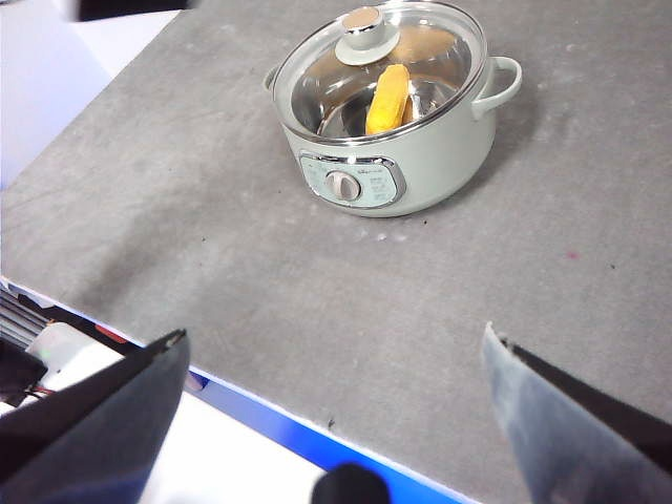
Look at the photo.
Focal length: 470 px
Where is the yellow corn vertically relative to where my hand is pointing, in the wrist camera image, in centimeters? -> up: 4.1
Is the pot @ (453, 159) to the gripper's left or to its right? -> right
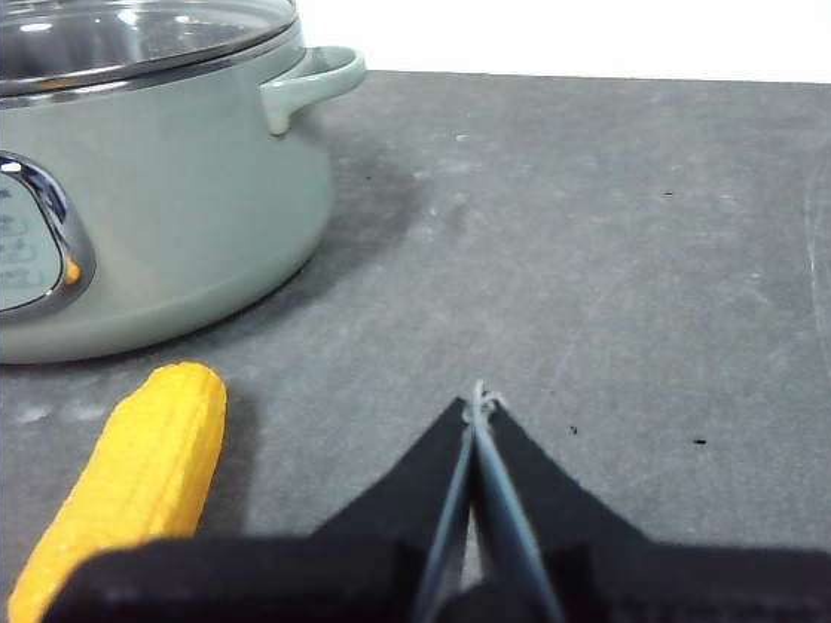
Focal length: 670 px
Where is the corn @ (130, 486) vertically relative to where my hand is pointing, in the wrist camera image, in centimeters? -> down: 7.2
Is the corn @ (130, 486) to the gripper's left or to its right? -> left
